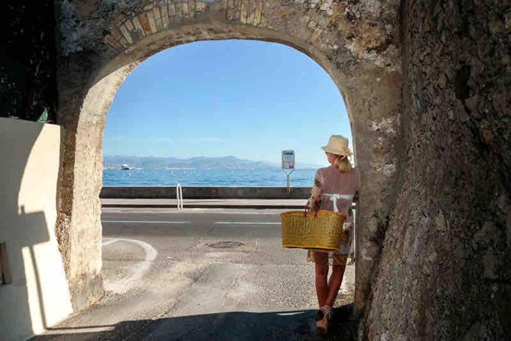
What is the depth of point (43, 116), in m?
4.219
